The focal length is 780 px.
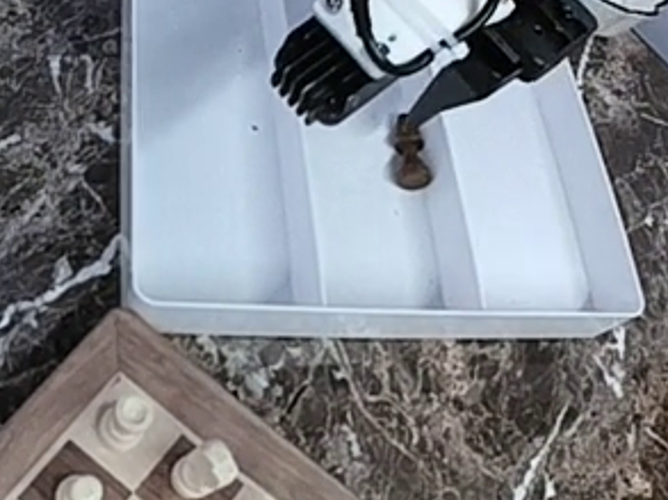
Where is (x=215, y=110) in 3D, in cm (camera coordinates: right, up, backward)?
(-5.8, 6.9, -38.2)

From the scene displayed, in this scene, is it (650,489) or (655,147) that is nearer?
(650,489)

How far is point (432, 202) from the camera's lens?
1.344ft

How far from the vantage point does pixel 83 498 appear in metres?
0.244

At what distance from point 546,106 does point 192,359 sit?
28.0 cm

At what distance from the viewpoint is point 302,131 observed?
37.9 cm

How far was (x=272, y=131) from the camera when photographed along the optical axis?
391 mm

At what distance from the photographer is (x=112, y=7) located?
39.0 cm

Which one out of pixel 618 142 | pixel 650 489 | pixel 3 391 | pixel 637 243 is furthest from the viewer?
pixel 618 142

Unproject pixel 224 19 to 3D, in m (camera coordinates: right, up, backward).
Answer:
(-0.058, 0.126, -0.412)

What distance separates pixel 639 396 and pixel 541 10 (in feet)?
0.732

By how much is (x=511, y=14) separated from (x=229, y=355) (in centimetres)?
18.5

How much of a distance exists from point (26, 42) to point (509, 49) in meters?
0.232

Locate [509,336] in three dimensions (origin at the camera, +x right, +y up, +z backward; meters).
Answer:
(0.090, -0.044, -0.393)

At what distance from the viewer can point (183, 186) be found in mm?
357

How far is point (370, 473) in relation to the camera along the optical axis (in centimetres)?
33.5

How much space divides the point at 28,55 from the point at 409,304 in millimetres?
223

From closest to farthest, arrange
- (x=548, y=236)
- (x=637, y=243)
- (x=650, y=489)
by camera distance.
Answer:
(x=650, y=489)
(x=548, y=236)
(x=637, y=243)

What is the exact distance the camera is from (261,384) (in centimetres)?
33.3

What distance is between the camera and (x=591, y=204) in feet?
1.436

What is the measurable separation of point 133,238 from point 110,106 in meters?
0.083

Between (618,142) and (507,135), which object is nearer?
(507,135)

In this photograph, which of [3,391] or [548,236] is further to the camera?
[548,236]
